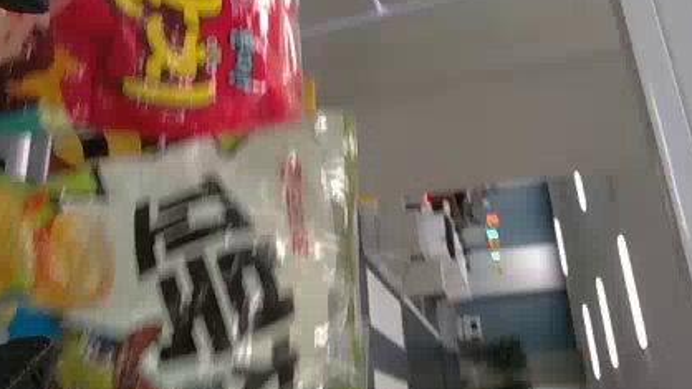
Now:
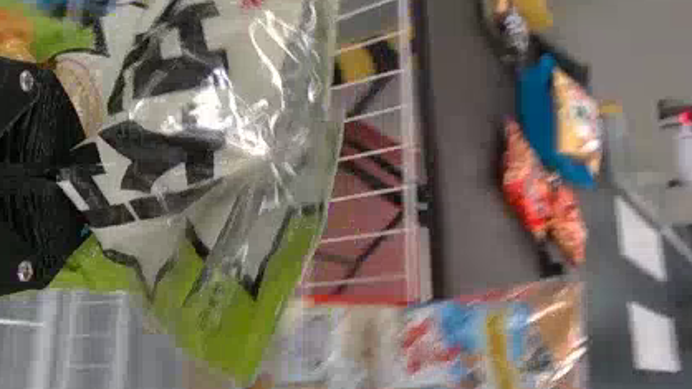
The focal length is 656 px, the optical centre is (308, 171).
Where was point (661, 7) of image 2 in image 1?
[416, 119]
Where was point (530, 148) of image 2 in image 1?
hidden
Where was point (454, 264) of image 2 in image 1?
hidden
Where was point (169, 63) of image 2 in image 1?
moved
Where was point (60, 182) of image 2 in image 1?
moved
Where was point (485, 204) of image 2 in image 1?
hidden
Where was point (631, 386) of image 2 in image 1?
out of view
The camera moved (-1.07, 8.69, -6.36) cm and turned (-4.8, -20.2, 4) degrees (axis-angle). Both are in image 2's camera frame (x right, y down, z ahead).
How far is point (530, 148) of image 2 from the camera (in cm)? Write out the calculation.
Match in image 1: hidden, so can't triangulate
Estimated depth: about 139.0 cm
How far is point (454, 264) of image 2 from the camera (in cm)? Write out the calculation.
Match in image 1: hidden, so can't triangulate
Estimated depth: about 106.5 cm
